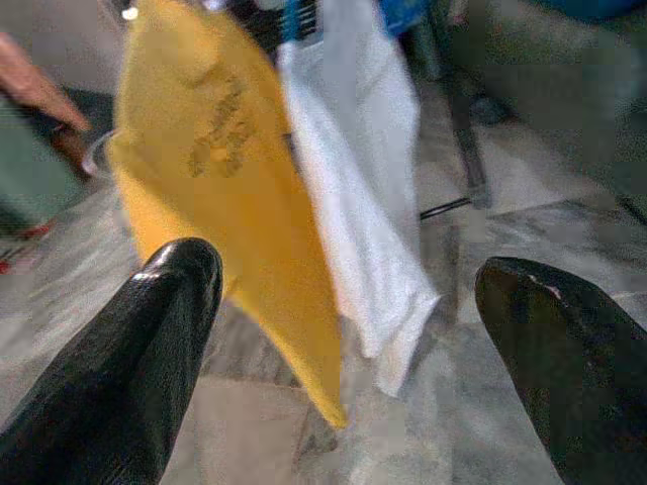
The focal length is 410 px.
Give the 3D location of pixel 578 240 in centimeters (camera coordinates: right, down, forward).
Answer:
(57.5, -1.0, 94.3)

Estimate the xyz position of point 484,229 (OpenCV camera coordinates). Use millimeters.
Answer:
(402, -39, 1059)

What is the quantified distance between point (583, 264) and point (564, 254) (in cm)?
4.5

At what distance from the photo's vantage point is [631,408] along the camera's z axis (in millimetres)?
59

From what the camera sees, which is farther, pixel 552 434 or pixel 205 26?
pixel 205 26

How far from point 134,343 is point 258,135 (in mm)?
555

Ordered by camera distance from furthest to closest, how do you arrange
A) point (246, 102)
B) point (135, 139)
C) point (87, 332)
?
point (246, 102) → point (135, 139) → point (87, 332)

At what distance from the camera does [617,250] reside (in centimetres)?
89.8

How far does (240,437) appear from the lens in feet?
3.00

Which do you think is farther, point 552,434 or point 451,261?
point 451,261

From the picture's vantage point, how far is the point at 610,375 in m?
0.06

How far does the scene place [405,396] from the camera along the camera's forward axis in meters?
0.85

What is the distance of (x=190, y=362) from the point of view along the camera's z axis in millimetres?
85

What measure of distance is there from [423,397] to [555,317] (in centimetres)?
83.4

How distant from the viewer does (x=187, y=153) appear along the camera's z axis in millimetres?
495

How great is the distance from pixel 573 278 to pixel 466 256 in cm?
99.5

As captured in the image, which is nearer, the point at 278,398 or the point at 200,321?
the point at 200,321

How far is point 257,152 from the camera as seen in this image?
1.936 feet

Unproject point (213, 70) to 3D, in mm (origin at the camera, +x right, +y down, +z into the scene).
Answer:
(-141, -214, 501)

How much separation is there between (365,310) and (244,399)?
61.0cm

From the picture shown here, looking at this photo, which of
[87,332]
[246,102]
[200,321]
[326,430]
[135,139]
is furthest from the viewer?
[326,430]

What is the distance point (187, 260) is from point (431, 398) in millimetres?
842

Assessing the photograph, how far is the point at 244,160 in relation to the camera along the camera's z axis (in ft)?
1.86
